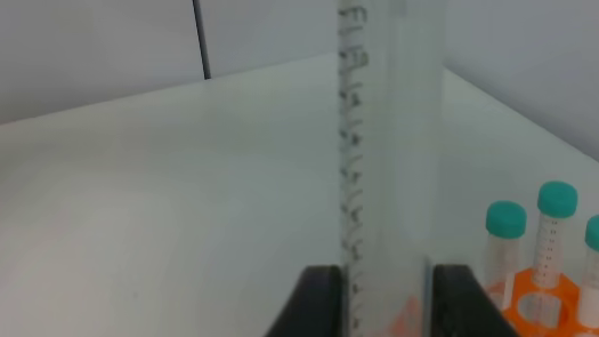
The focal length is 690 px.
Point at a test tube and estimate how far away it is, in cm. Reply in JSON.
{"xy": [506, 216], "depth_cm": 36.5}
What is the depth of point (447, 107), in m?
0.748
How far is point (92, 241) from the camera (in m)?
0.540
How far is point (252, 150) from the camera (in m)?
0.659
